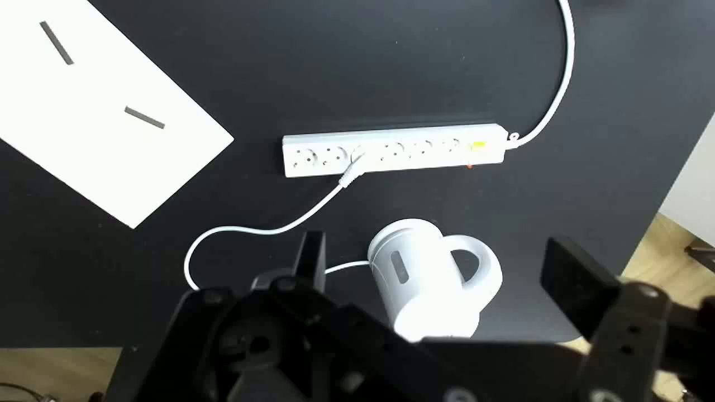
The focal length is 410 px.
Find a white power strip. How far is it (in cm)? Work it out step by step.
Position in the image: (448, 146)
Edge pixels: (283, 156), (506, 142)
Size in the image = √((506 - 283)² + (156 - 142)²) = 223 px
True size ≈ 32.3 cm
Depth = focal length · true size / size in the image = 410 · 32.3 / 223 = 59.4 cm
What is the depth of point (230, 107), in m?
0.553
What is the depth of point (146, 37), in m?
0.496
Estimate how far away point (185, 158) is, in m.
0.578
